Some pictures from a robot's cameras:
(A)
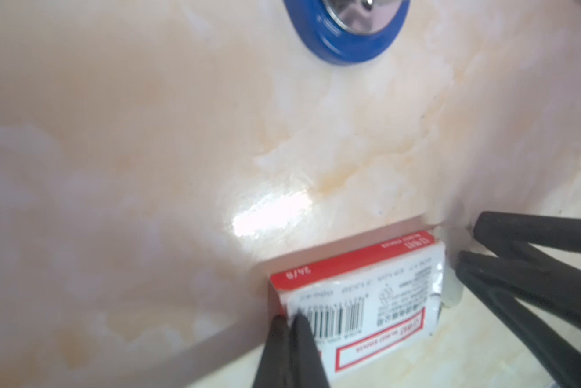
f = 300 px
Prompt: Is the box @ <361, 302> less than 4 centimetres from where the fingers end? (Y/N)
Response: Y

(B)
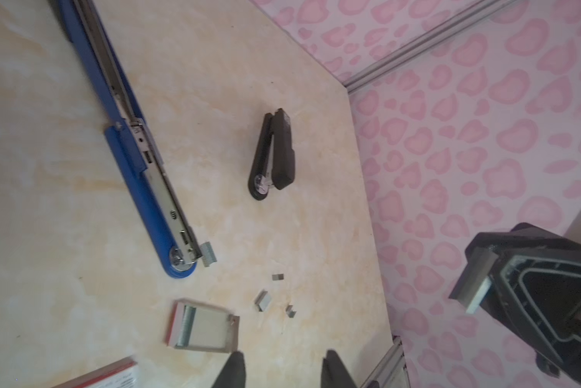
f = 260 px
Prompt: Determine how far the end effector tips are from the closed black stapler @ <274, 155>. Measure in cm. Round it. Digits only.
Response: 32

